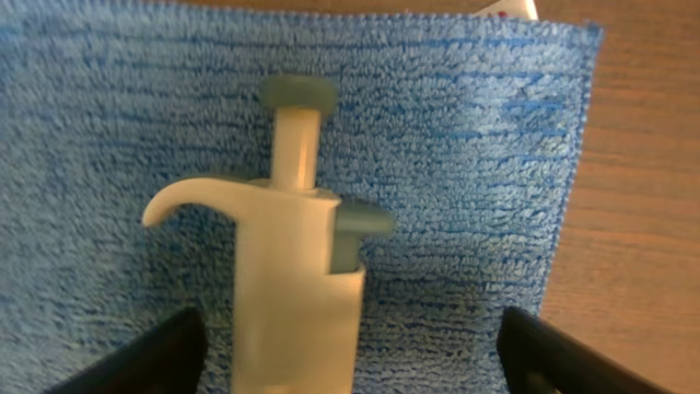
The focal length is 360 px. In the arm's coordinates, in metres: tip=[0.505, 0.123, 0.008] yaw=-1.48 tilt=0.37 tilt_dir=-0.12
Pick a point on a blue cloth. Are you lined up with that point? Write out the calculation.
Blue cloth: pixel (470, 164)
Where the gripper would land: (343, 329)
Error right in the picture: about 0.035 m
Error up in the picture: about 0.045 m
Picture right, in the arm's axes = (cos(yaw), sin(yaw)) = (cos(-1.48), sin(-1.48)) = (0.091, -0.996)
Picture up, in the arm's axes = (-sin(yaw), cos(yaw)) = (0.996, 0.091)
Move = error right * picture right + error up * picture up = 0.035 * (0.091, -0.996) + 0.045 * (0.996, 0.091) = (0.048, -0.031) m
Target = tip + move = (0.505, 0.123) + (0.048, -0.031) = (0.553, 0.092) m
Distance to move = sqrt(0.048^2 + (-0.031)^2) = 0.057 m
Lined up (within 0.02 m)? 0.057 >= 0.02, so no
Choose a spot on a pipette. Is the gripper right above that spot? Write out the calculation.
Pipette: pixel (295, 286)
Where the gripper would land: (343, 329)
Error right in the picture: about -0.011 m
Error up in the picture: about 0.017 m
Picture right, in the arm's axes = (cos(yaw), sin(yaw)) = (cos(-1.48), sin(-1.48)) = (0.091, -0.996)
Picture up, in the arm's axes = (-sin(yaw), cos(yaw)) = (0.996, 0.091)
Move = error right * picture right + error up * picture up = -0.011 * (0.091, -0.996) + 0.017 * (0.996, 0.091) = (0.016, 0.013) m
Target = tip + move = (0.505, 0.123) + (0.016, 0.013) = (0.521, 0.136) m
Distance to move = sqrt(0.016^2 + 0.013^2) = 0.021 m
Lined up (within 0.02 m)? 0.021 >= 0.02, so no
